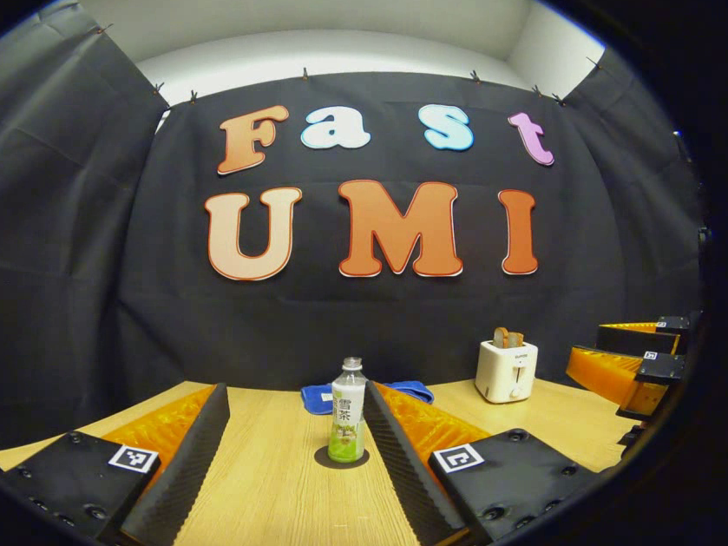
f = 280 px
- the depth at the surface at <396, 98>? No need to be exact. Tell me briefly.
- In this image, the depth of the surface at <396, 98> is roughly 66cm.
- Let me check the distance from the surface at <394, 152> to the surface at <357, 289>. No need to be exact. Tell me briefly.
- The direct distance between the surface at <394, 152> and the surface at <357, 289> works out to 39cm.
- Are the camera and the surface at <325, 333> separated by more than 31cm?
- Yes
